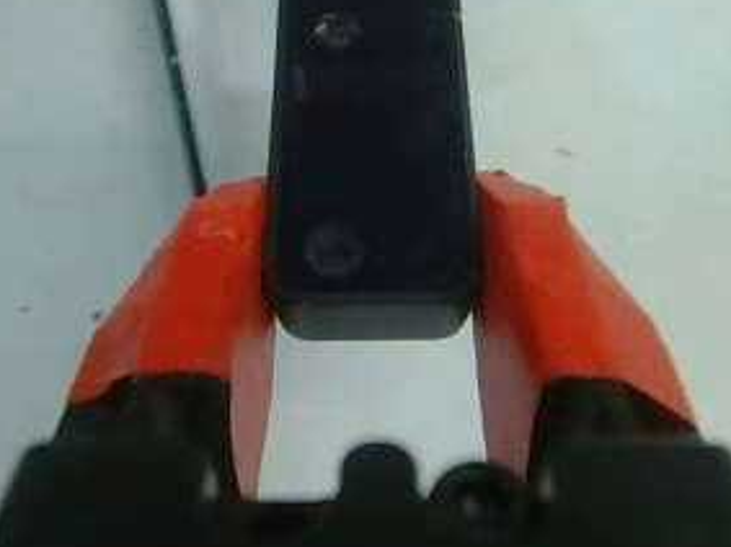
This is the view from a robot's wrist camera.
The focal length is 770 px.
If I'm looking through this camera, how far away is the spot at (179, 339), in cm?
Answer: 8.0 cm
what depth is the spot at (6, 468) at
Give it in cm.
Answer: 18.1 cm
Depth comparison between the spot at (300, 179) and the spot at (577, 42): which is farther?
Answer: the spot at (577, 42)
What is the distance between the camera and the spot at (300, 476), in cm?
Answer: 18.4 cm
The spot at (639, 166) and the spot at (6, 468): distance, in cm?
Answer: 16.8 cm
